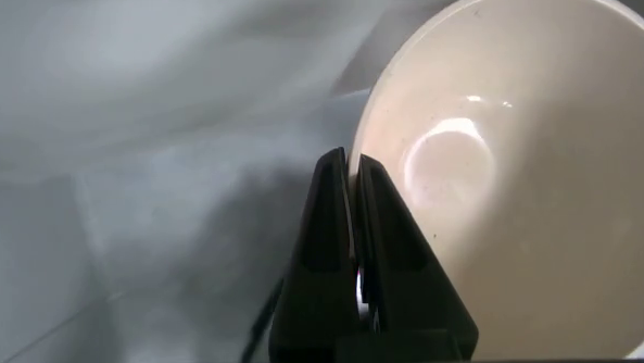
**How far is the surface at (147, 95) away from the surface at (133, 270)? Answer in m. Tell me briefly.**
That's roughly 0.447 m.

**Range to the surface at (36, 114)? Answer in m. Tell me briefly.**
The camera is 0.262 m from the surface at (36, 114).

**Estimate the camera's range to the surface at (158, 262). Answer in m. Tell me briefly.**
That's 0.635 m.

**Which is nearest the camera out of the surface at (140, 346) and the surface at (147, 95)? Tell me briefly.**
The surface at (147, 95) is in front.

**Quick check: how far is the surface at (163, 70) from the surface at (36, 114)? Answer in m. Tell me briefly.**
They're about 0.102 m apart.

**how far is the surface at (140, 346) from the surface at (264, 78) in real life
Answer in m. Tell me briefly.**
Estimated: 0.554 m.

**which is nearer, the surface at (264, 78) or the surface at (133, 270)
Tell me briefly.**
Pretty sure it's the surface at (264, 78).

